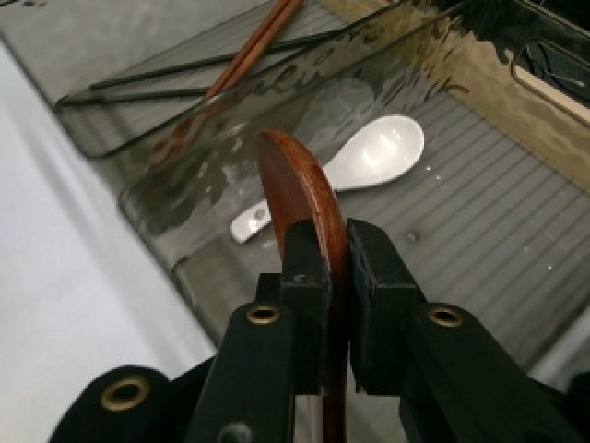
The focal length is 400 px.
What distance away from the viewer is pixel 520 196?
0.846 ft

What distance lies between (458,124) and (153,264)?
0.229m

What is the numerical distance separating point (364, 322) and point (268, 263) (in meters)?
0.162

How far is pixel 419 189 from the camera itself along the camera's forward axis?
0.261m

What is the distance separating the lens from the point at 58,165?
27.6 cm

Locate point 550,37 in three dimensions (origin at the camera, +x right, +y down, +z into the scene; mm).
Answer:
(154, -111, 242)

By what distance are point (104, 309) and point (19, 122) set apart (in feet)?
0.572

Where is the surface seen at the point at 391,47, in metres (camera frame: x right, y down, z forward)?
(0.060, -0.108, 0.248)

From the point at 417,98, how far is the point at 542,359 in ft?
0.612

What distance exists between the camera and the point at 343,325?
8.7 cm

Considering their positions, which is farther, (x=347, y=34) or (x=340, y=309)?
(x=347, y=34)

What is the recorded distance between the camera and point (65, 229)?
0.250 meters

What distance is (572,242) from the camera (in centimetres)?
24.1

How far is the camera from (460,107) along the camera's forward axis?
0.299 meters

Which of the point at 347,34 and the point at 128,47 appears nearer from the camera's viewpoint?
the point at 347,34

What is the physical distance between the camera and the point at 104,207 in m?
0.258

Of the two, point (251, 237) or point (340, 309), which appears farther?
point (251, 237)

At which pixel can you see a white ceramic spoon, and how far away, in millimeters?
[371,154], 255 millimeters
